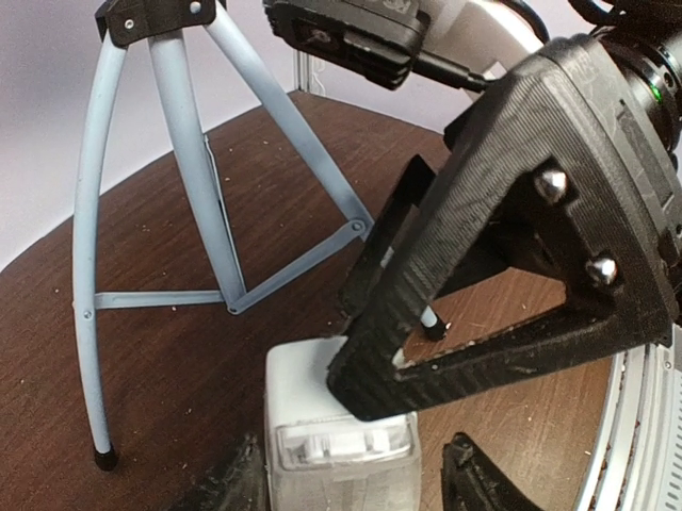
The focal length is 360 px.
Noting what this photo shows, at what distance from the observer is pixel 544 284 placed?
0.372m

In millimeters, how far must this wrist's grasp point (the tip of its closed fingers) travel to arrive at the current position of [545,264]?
94

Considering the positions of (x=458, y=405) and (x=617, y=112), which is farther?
(x=458, y=405)

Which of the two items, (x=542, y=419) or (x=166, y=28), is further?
(x=542, y=419)

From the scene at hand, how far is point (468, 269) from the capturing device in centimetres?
15.6

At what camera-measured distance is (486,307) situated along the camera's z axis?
34.9 cm

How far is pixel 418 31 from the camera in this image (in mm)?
90

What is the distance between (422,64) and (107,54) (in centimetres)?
13.6

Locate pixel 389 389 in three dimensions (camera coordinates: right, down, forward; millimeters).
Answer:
(9, 27, 76)

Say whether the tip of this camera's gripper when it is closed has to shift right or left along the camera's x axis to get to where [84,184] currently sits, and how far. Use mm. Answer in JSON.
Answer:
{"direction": "left", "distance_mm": 130}

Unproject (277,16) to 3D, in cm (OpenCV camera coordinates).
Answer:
(-2.4, -8.4, 10.0)

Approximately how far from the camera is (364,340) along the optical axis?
0.243ft

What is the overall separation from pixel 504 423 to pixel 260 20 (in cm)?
75.9

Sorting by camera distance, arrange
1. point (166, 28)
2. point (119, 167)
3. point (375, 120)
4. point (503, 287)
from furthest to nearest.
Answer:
point (375, 120), point (119, 167), point (503, 287), point (166, 28)

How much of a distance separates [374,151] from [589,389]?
44.2 cm

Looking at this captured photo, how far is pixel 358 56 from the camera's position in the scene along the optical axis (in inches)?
4.01

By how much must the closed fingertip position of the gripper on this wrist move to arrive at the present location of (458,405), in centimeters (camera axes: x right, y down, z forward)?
(9.1, 6.5, 18.7)

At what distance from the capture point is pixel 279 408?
85 mm

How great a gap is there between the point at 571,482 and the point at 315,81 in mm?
849

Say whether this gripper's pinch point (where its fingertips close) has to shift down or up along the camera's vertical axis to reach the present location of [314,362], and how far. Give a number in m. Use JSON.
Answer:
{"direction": "up", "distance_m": 0.027}

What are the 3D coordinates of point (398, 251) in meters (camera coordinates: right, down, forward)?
(0.010, -0.003, 0.073)

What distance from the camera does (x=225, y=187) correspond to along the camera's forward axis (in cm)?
47.1

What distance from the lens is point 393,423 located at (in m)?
0.082

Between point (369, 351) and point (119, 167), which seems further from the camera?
point (119, 167)

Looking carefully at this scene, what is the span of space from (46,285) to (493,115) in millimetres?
501

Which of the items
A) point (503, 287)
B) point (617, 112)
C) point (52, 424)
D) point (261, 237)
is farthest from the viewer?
point (261, 237)

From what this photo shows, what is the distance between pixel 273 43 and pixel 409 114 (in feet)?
1.065
